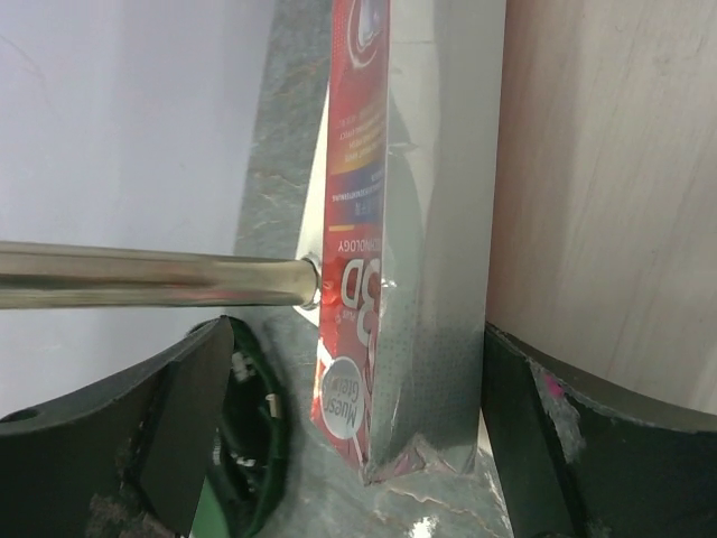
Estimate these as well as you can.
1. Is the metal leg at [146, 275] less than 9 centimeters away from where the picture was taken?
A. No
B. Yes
A.
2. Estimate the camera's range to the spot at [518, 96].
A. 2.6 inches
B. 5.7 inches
B.
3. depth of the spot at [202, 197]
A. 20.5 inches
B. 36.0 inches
A.
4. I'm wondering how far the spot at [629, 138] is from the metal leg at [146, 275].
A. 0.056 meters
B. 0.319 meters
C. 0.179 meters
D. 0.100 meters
C.
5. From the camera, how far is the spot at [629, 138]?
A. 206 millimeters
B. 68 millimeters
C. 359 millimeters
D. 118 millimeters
D.
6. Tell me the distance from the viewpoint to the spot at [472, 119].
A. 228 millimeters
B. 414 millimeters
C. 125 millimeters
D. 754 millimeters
C.
